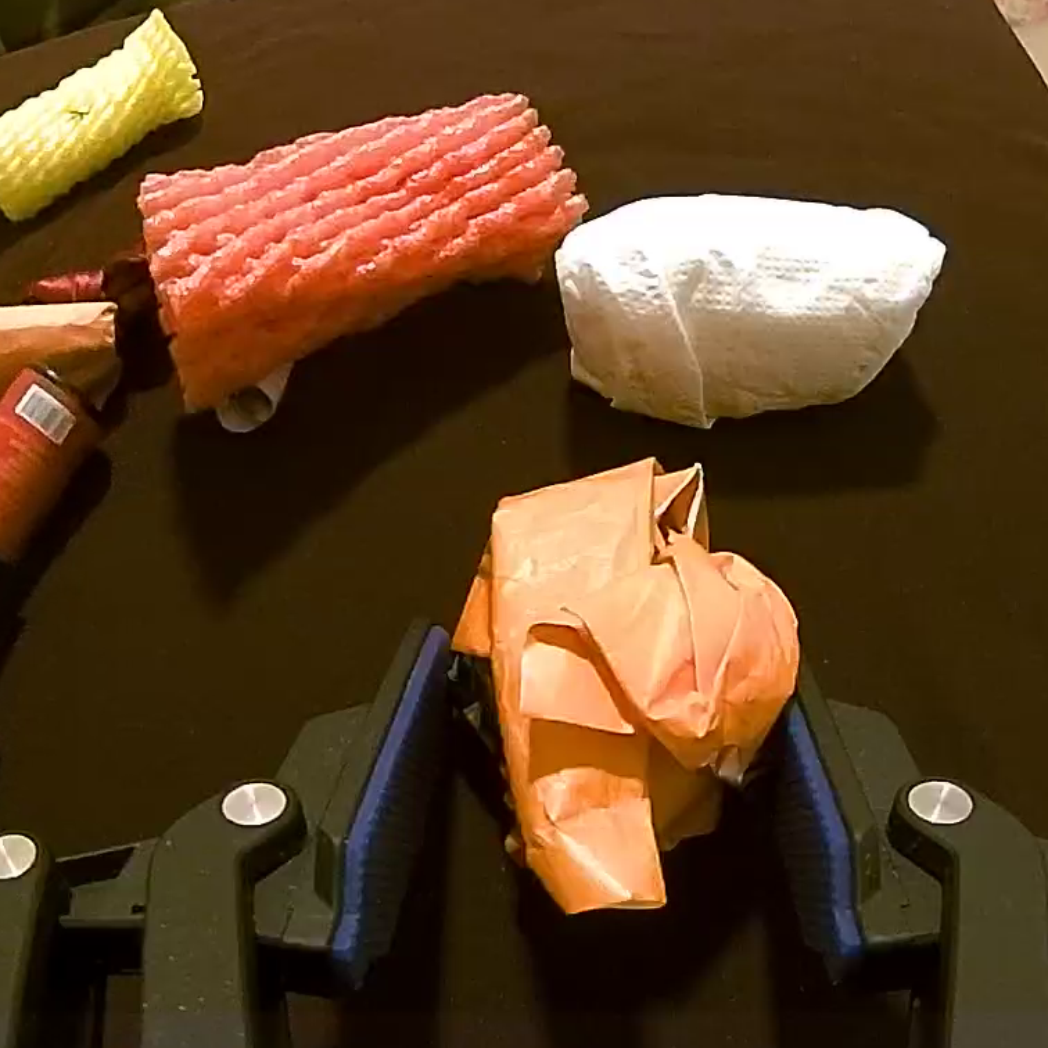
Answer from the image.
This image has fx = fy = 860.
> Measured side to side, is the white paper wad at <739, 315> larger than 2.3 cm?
Yes.
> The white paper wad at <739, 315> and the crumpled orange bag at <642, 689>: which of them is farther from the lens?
The white paper wad.
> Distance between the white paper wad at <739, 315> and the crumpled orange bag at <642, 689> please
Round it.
7 cm.
